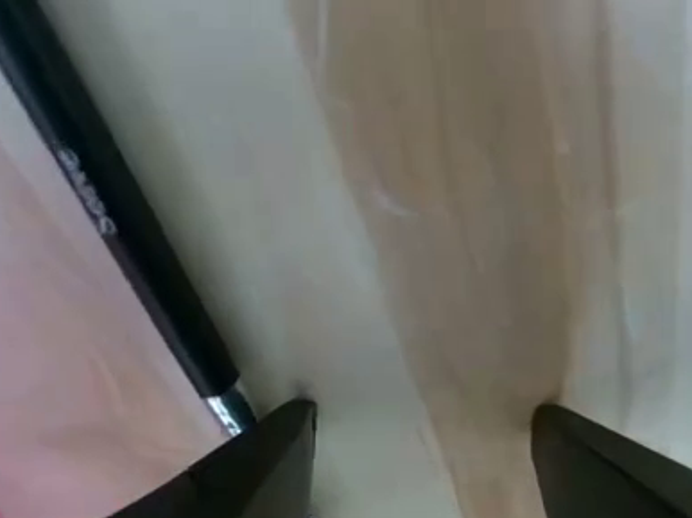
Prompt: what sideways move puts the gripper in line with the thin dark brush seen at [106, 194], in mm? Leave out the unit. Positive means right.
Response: -49

